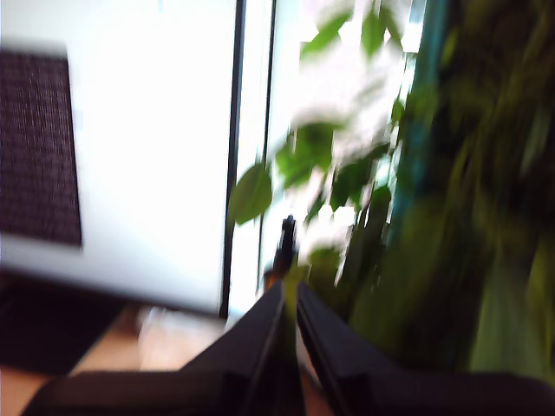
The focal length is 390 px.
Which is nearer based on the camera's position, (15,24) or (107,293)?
(15,24)

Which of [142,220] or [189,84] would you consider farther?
[142,220]

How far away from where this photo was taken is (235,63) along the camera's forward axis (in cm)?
32.0

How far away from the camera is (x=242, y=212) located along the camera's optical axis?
1.212 ft

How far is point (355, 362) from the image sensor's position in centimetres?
8.1

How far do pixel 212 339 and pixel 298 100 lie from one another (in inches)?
12.00

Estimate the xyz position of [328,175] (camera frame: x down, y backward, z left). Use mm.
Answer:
(-38, -456, -53)

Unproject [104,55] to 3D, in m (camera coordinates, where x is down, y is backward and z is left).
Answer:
(-0.129, -0.335, 0.150)

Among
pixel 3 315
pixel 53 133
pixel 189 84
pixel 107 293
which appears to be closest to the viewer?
pixel 189 84

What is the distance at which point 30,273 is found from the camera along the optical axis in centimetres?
43.4

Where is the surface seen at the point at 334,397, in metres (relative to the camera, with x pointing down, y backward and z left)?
(0.036, -0.075, -0.010)

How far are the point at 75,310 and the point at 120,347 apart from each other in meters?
0.100

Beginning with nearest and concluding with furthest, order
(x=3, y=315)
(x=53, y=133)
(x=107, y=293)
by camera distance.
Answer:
(x=53, y=133)
(x=107, y=293)
(x=3, y=315)

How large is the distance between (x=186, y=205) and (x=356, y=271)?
168mm

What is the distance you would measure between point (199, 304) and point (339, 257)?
15.3cm

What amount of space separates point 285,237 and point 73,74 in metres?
0.286

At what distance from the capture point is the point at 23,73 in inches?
13.95

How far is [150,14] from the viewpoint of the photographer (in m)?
0.317

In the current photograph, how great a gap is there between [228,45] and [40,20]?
0.168 m

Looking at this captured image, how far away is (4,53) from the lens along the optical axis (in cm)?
35.2

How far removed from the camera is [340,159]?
0.443 m

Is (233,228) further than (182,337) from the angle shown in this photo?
No

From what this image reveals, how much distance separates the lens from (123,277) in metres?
0.411
